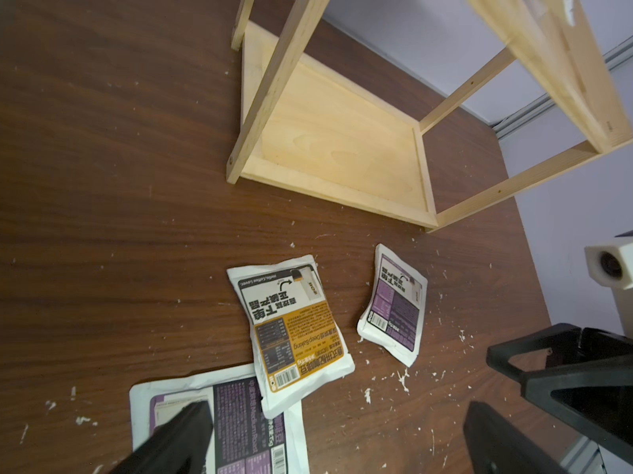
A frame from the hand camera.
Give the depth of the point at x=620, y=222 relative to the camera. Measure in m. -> Approximately 0.521 meters.
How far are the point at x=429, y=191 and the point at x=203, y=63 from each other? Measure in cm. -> ~33.1 centimeters
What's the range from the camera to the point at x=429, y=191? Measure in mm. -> I'd estimate 407 millimeters.
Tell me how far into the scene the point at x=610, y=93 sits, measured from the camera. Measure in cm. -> I'd estimate 24.4 centimeters.
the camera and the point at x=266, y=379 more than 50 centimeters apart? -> no
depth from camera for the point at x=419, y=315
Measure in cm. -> I'd estimate 33.2 centimeters.
